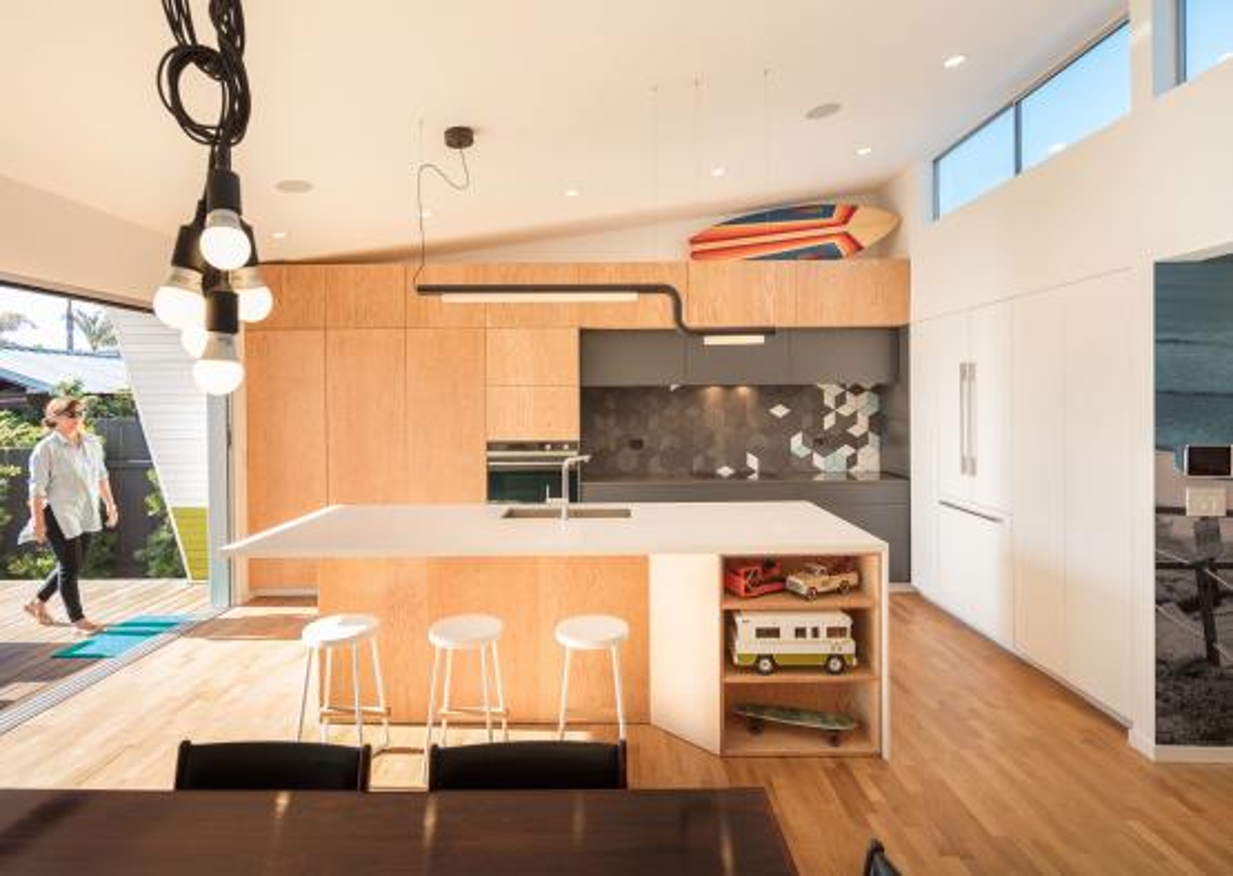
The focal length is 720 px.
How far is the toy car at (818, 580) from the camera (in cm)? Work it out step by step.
Opposite edges: (784, 580), (860, 580)
True span ≈ 31.2 cm
Span in the image = 860 - 784 = 76 px
Distance = focal length · true span / span in the image = 720 · 31.2 / 76 = 295.6 cm
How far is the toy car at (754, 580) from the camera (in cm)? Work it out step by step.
Opposite edges: (723, 578), (785, 578)
True span ≈ 25.9 cm
Span in the image = 785 - 723 = 62 px
Distance = focal length · true span / span in the image = 720 · 25.9 / 62 = 300.8 cm
